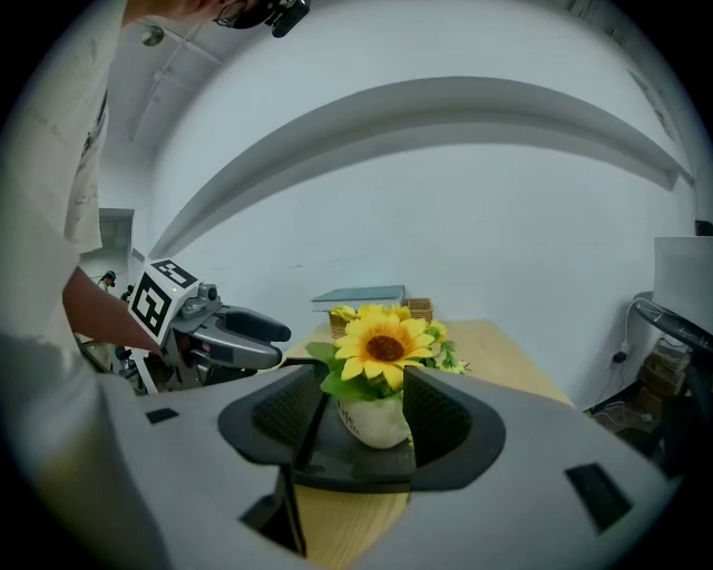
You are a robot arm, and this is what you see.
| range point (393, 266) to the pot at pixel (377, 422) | 46.0 centimetres |
